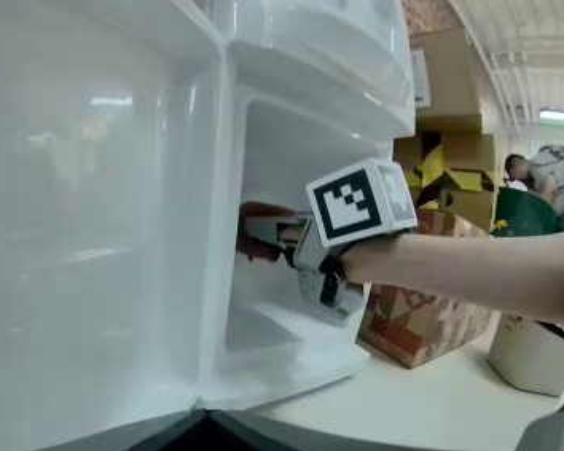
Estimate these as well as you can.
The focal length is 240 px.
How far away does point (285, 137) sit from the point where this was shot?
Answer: About 34.2 cm.
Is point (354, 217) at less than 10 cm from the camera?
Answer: no
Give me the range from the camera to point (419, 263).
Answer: Point (419, 263) sits about 21.2 cm away.
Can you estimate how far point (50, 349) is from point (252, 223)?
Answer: The distance is about 25.7 cm.
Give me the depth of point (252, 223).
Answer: Close to 31.3 cm.
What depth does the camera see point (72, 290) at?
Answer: Estimated at 10.3 cm.
